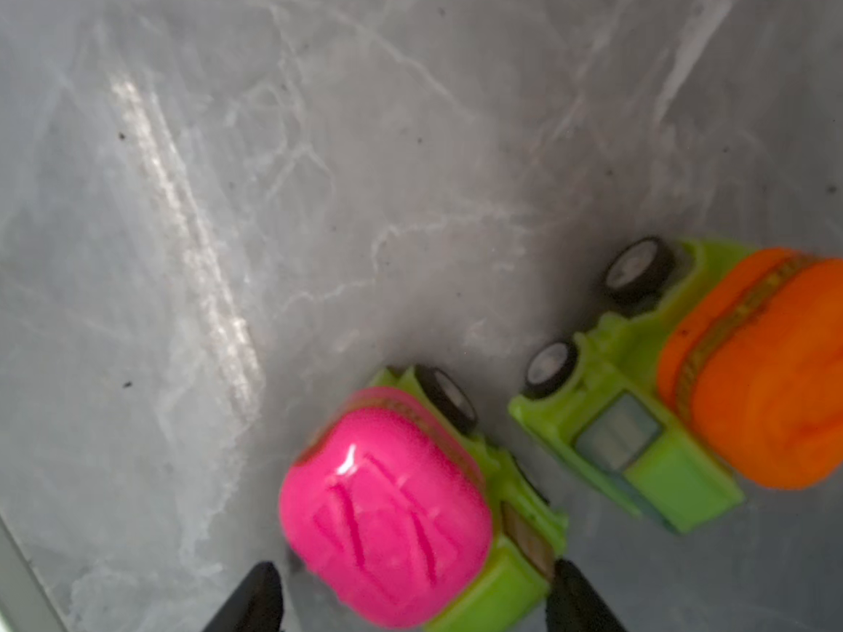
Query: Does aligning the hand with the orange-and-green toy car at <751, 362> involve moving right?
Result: yes
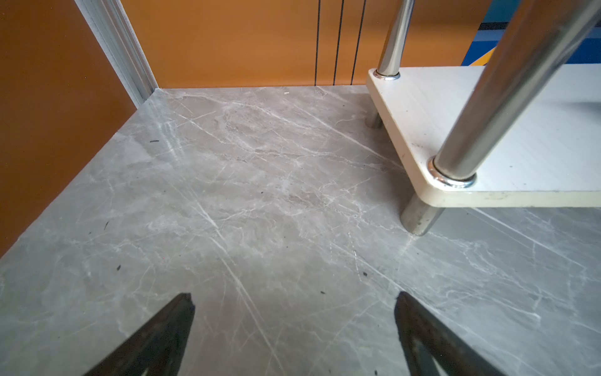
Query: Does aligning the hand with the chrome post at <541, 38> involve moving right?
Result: yes
